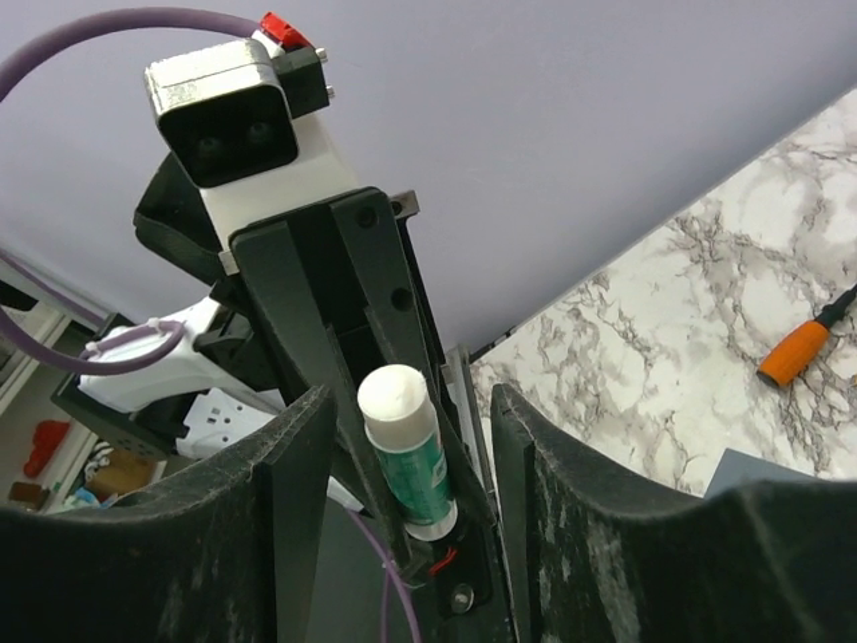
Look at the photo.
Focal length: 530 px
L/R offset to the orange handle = right: 12.5 inches
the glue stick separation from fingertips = 0.8 inches
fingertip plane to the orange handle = 7.3 inches
